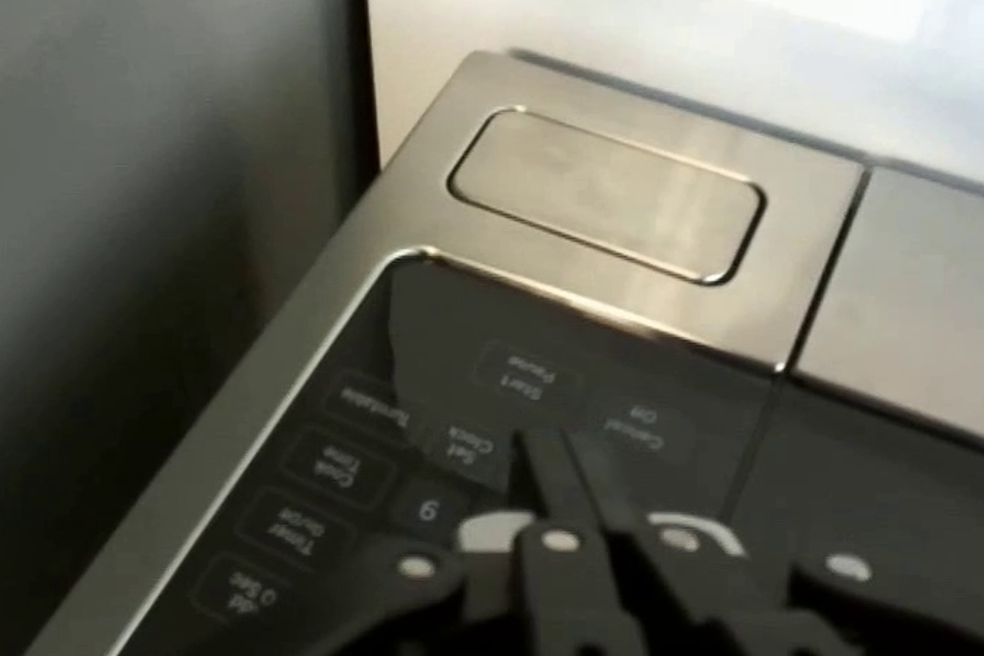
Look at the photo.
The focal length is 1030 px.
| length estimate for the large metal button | 6.4 cm |
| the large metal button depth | 22.4 cm |
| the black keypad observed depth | 20.7 cm |
